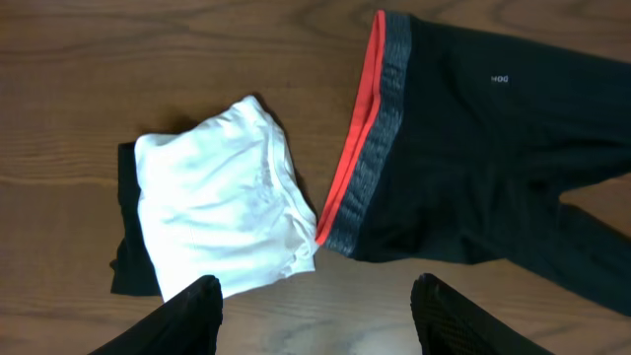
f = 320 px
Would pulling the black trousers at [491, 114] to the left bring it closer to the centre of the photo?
Yes.
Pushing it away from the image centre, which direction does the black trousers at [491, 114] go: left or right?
Right.
